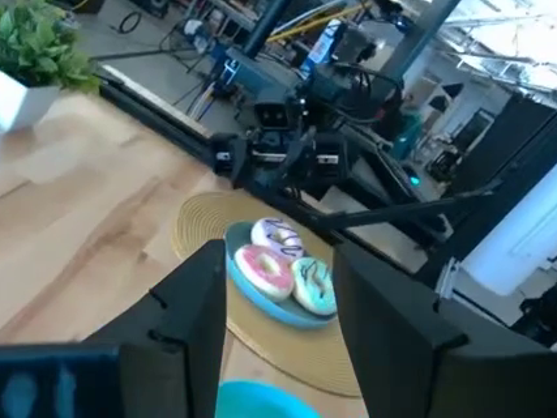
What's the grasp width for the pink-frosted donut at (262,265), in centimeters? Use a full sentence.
The real width of the pink-frosted donut at (262,265) is roughly 7.6cm.

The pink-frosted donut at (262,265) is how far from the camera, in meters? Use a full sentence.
The distance from the camera to the pink-frosted donut at (262,265) is 0.496m.

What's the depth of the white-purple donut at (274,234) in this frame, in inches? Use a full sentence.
Seen from the camera, the white-purple donut at (274,234) lies at a depth of 21.9in.

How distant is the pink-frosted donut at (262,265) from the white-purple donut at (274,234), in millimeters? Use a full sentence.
Taking depth into account, the white-purple donut at (274,234) and the pink-frosted donut at (262,265) are 69mm apart.

